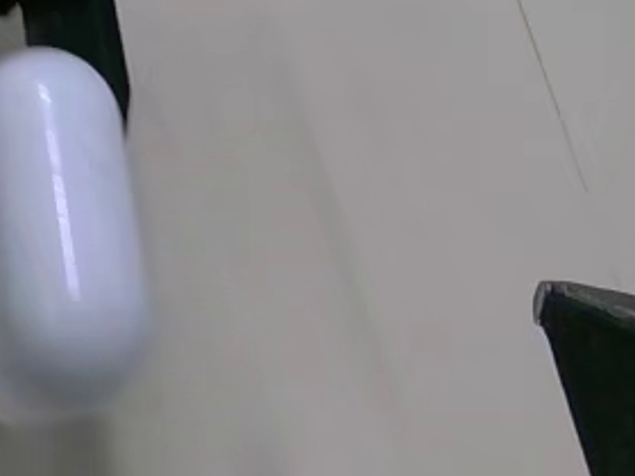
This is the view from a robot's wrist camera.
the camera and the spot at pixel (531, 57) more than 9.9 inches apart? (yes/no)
Yes.
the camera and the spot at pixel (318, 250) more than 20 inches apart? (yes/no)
No.
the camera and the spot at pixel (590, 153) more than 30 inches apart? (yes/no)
No.
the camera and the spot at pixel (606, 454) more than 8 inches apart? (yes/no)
No.
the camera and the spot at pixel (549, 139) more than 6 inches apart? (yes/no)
Yes.
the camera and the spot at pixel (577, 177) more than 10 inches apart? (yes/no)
Yes.
